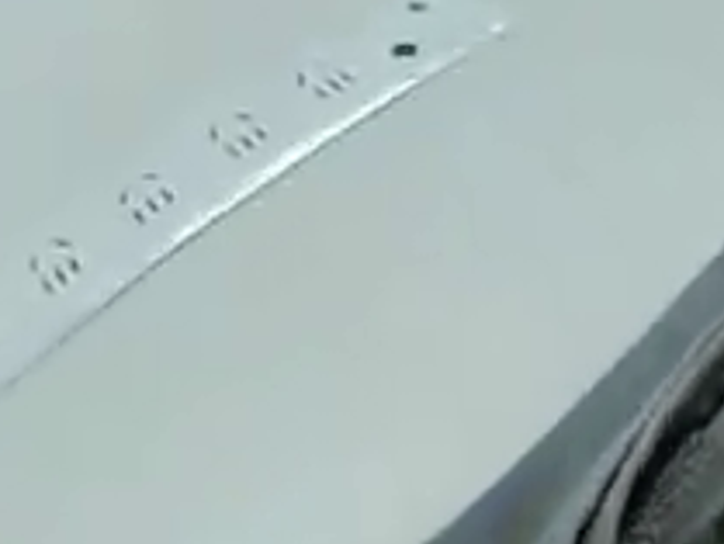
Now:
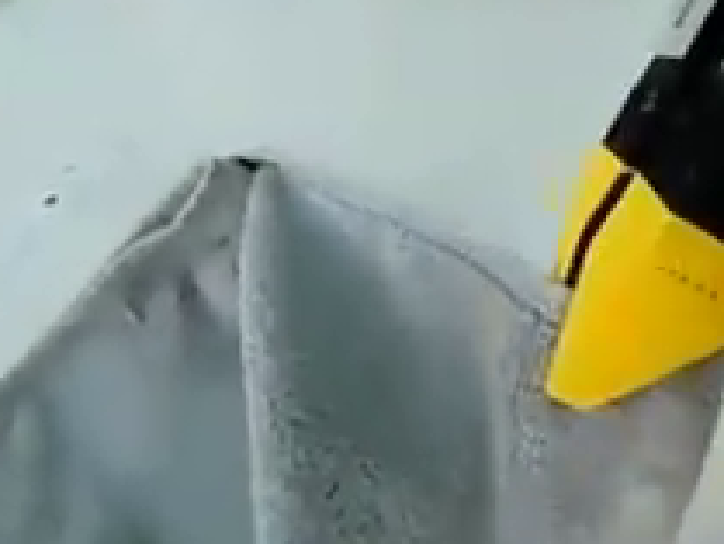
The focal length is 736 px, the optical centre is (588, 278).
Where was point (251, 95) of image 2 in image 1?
out of view
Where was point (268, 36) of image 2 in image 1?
out of view
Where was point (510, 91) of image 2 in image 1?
out of view
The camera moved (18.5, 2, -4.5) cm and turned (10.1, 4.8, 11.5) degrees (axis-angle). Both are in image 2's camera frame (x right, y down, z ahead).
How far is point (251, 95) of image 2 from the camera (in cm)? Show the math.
In image 1: out of view, so can't triangulate
Depth: about 39.6 cm
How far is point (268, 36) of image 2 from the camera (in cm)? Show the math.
In image 1: out of view, so can't triangulate
Depth: about 46.3 cm
